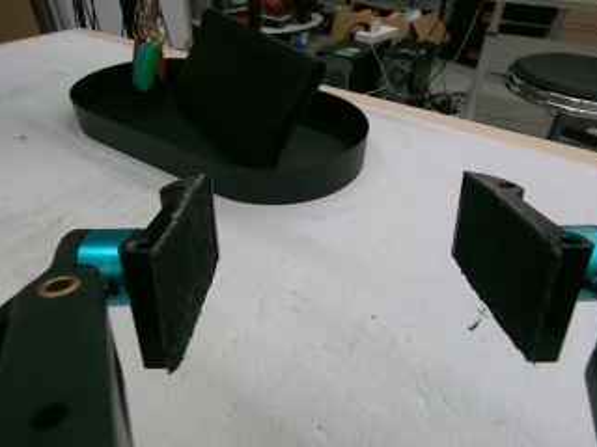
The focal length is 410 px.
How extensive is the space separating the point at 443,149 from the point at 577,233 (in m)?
0.295

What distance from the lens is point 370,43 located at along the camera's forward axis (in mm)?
1646

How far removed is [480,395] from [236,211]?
0.183 metres

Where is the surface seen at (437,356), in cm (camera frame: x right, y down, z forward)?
(6.7, 6.5, 19.5)

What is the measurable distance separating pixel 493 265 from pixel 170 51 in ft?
2.061

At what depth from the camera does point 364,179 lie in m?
0.318

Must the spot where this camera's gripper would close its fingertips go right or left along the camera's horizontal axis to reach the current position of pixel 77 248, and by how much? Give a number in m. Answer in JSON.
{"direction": "left", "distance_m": 0.057}

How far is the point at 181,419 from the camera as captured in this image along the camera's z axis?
170 millimetres

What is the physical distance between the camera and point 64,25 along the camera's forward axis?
5.781 feet

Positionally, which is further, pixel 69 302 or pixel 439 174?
pixel 439 174

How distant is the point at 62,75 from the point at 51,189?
0.885 ft

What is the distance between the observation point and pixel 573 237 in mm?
75

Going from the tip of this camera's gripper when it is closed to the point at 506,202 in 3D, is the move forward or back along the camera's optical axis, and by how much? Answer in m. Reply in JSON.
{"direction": "back", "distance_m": 0.023}

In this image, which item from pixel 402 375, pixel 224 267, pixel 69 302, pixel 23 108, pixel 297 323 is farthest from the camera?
pixel 23 108

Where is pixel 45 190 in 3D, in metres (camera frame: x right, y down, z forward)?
(-0.186, -0.024, 0.299)

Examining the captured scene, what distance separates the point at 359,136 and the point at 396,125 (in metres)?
0.068

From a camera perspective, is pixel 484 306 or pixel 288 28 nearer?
pixel 484 306

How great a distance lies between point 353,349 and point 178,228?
13.7 centimetres

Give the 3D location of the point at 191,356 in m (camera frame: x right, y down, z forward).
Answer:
(-0.051, 0.064, 0.193)

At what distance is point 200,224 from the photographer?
0.329 feet

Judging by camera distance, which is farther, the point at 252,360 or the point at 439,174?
the point at 439,174

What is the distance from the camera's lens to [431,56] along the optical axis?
5.772ft

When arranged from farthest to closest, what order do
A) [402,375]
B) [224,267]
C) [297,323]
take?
[224,267], [297,323], [402,375]

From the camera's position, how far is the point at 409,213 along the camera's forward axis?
28.4 cm

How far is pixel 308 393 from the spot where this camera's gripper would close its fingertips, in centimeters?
9.6

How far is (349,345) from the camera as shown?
19.9 centimetres

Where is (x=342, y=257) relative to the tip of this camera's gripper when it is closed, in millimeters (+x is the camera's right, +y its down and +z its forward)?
(17, 13, 136)
